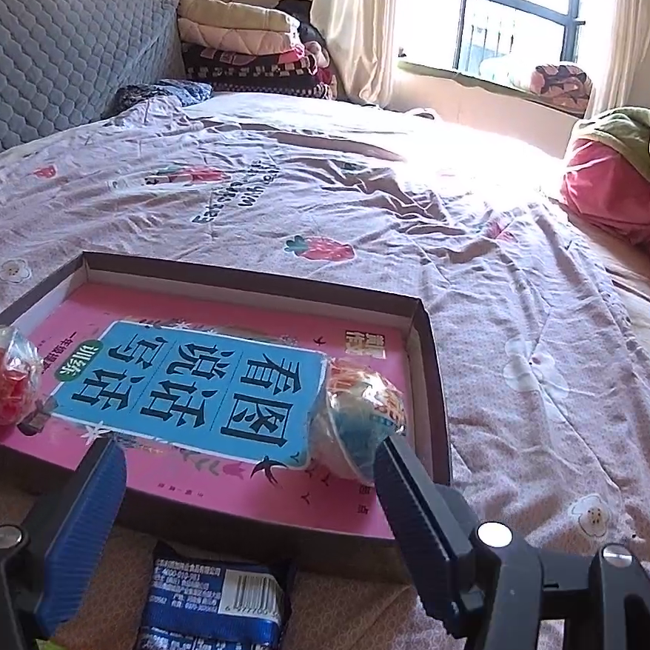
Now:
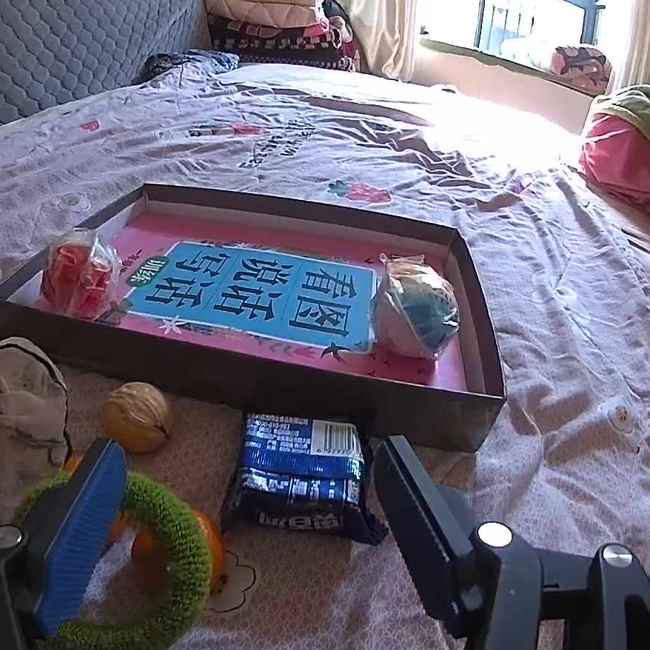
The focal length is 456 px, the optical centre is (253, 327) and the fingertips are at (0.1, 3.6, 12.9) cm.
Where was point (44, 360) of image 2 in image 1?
out of view
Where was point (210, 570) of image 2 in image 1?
out of view
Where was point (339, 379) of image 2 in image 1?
[254, 523]
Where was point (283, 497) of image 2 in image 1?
out of view
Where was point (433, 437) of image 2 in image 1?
[369, 572]
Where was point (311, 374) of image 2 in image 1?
[224, 519]
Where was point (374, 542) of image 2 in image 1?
out of view
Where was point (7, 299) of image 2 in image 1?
out of view
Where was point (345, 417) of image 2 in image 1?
[262, 564]
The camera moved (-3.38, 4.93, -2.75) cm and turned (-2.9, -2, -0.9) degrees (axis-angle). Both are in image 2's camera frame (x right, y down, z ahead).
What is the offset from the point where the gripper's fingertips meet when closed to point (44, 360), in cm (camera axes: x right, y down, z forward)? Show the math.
Same point in image 1: out of view, so can't triangulate
Estimated depth: about 18.6 cm
Right of the camera: about -9.2 cm
Down from the camera: about 1.5 cm
Offset = (right, down, depth) - fingertips = (-9.2, 1.5, 18.6) - (0.1, 3.6, 12.9) = (-9.3, -2.1, 5.7) cm
If I closed now, would that point be between the fingertips? no
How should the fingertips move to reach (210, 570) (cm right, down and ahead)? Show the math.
Same point in image 1: out of view, so can't triangulate
Estimated depth: about 13.8 cm
Right of the camera: about -1.5 cm
Down from the camera: about 8.2 cm
Offset = (right, down, depth) - fingertips = (-1.5, 8.2, 13.8) - (0.1, 3.6, 12.9) = (-1.6, 4.6, 0.9) cm
If I closed now, would that point be between the fingertips? no
